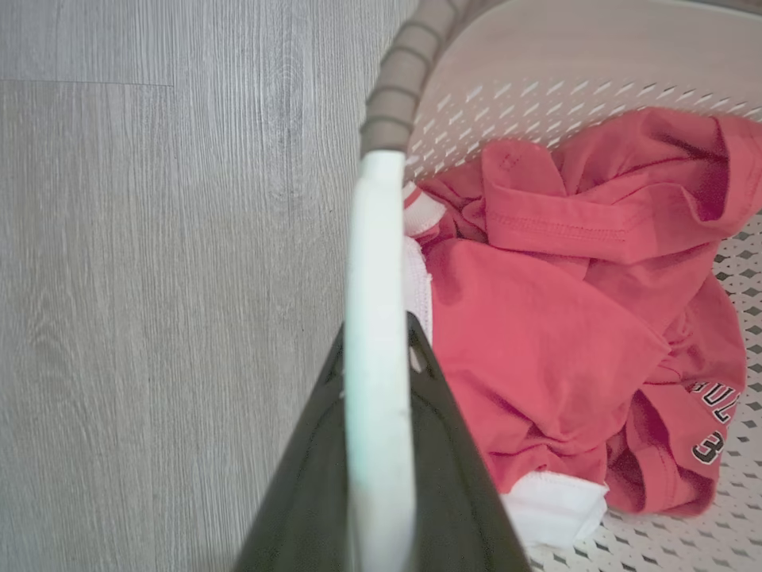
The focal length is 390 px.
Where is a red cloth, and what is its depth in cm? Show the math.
Pixel: (590, 342)
Edge pixels: (572, 475), (626, 114)
Size in the image = √((626 - 572)² + (475 - 114)²) = 365 px
Actual size ≈ 17.7 cm
Depth = focal length · actual size / size in the image = 390 · 17.7 / 365 = 18.9 cm
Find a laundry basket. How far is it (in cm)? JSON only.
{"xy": [551, 64], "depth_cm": 14.1}
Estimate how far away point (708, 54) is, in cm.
13.9
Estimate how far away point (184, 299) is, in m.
0.359
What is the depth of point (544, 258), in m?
0.194
